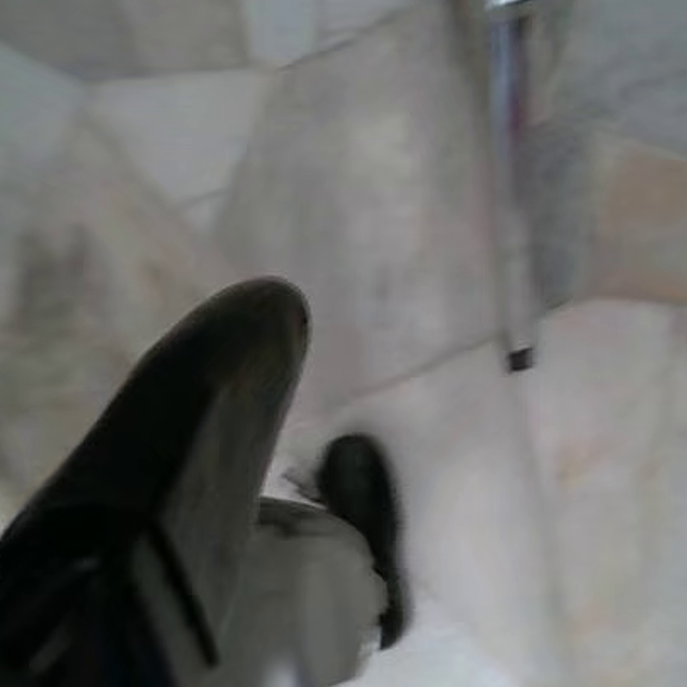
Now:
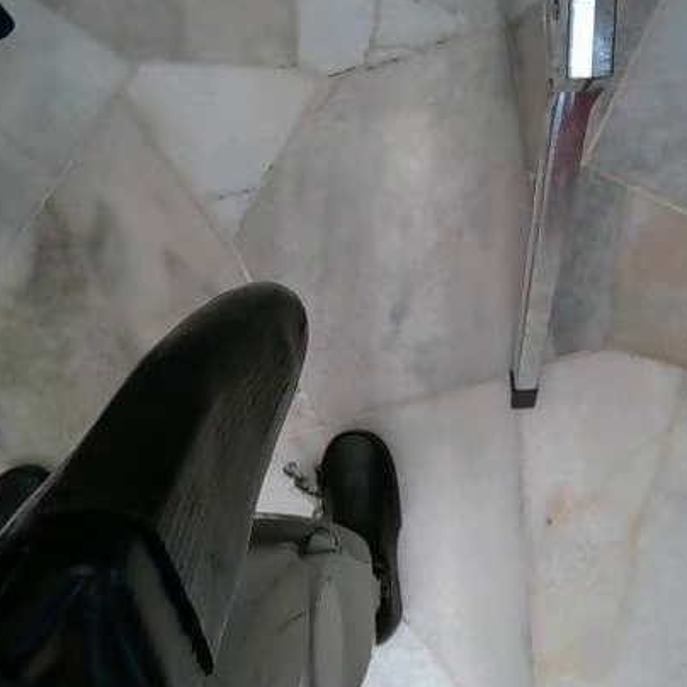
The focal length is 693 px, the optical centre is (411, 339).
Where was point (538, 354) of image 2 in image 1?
[527, 314]
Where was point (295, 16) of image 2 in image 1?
[240, 15]
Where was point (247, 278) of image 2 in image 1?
[234, 277]
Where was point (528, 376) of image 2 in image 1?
[520, 337]
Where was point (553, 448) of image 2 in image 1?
[555, 403]
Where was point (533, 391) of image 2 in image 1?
[526, 351]
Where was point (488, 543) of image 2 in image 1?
[504, 507]
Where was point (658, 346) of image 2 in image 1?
[645, 287]
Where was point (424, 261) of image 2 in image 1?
[400, 236]
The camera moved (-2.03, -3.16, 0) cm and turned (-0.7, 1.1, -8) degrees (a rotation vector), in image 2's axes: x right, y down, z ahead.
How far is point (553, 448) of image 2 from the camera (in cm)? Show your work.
In image 1: (555, 403)
Lens distortion: small
Corrected for the turn = (555, 403) rotated by (0.7, -1.1, 8) degrees = (531, 413)
Parallax in y = 413 - 448 = -35 px
Pixels from centre = 413 - 339 = 74 px
Depth = (focal length * move down - pixels from centre * move ahead) / parallax = (693 * (-3.16) - 74 * 0) / (-35) = (-2189.88 - 0) / (-35) = -2189.88 / (-35) = 62.6 cm
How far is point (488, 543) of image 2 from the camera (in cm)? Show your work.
In image 1: (504, 507)
Lens distortion: small
Corrected for the turn = (504, 507) rotated by (0.7, -1.1, 8) degrees = (467, 508)
Parallax in y = 508 - 543 = -35 px
Pixels from centre = 508 - 339 = 169 px
Depth = (focal length * move down - pixels from centre * move ahead) / parallax = (693 * (-3.16) - 169 * 0) / (-35) = (-2189.88 - 0) / (-35) = -2189.88 / (-35) = 62.6 cm
